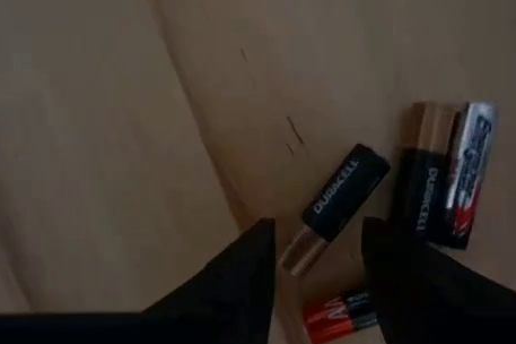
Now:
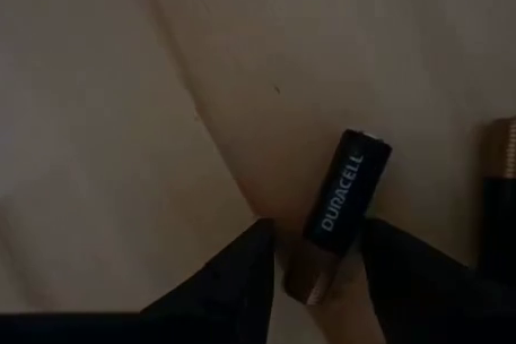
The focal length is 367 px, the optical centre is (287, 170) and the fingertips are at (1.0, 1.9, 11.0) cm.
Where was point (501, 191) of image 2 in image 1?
[414, 160]
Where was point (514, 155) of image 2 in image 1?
[425, 132]
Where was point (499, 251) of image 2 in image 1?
[406, 207]
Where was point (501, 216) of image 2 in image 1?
[411, 179]
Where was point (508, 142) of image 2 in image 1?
[422, 121]
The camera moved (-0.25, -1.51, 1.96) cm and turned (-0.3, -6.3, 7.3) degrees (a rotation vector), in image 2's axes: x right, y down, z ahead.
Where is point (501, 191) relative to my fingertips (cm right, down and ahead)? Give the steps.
Match in image 1: (414, 160)
Lens distortion: small
With the camera's turn undone = (414, 160) rotated by (0.3, 6.3, -7.3) degrees = (459, 138)
Disparity in y = 138 - 191 = -53 px
Pixels from centre = 138 - 170 = -32 px
Depth = (focal length · move down - pixels from centre · move ahead) / disparity = (367 · (-1.51) - (-32) · 1.96) / (-53) = (-554.17 - (-62.72)) / (-53) = -491.45 / (-53) = 9.3 cm
Right of the camera = (x - centre x) · depth / focal length = (501 - 287) · 9.3 / 367 = 5.4 cm
Down from the camera = (y - centre y) · depth / focal length = (191 - 170) · 9.3 / 367 = 0.5 cm
Offset = (right, down, depth) - fingertips = (5.4, 0.5, 9.3) - (1.0, 1.9, 11.0) = (4.4, -1.4, -1.7) cm
Between the fingers? no
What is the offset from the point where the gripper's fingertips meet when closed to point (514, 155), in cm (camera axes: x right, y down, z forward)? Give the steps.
Match in image 1: (425, 132)
Lens distortion: small
With the camera's turn undone = (425, 132) rotated by (0.3, 6.3, -7.3) degrees = (467, 107)
Disparity in y = 107 - 155 = -48 px
Pixels from centre = 107 - 170 = -63 px
Depth = (focal length · move down - pixels from centre · move ahead) / disparity = (367 · (-1.51) - (-63) · 1.96) / (-48) = (-554.17 - (-123.48)) / (-48) = -430.69 / (-48) = 9.0 cm
Right of the camera = (x - centre x) · depth / focal length = (514 - 287) · 9.0 / 367 = 5.6 cm
Down from the camera = (y - centre y) · depth / focal length = (155 - 170) · 9.0 / 367 = -0.4 cm
Offset = (right, down, depth) - fingertips = (5.6, -0.4, 9.0) - (1.0, 1.9, 11.0) = (4.6, -2.3, -2.0) cm
Between the fingers? no
